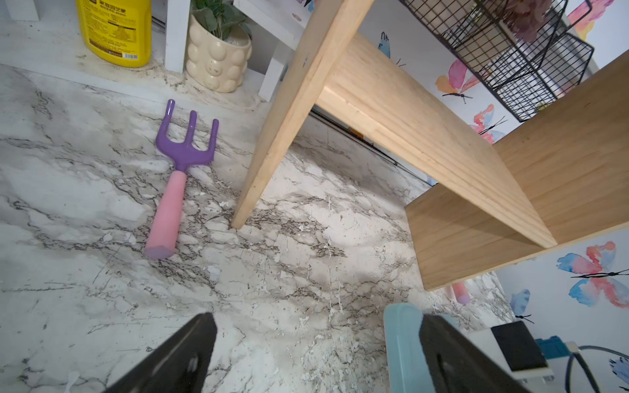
From the lens, the point at column 218, row 378 is about 21.3 centimetres away.
Of the point at column 335, row 27 and the point at column 410, row 278, the camera is farther from the point at column 410, row 278.
The camera's distance to the point at column 284, row 31 comes out to 32.0 centimetres.
Taking depth into account, the point at column 335, row 27 and the point at column 379, row 290 are 36.3 centimetres apart.
The depth at the point at column 86, row 221 is 22.1 centimetres.
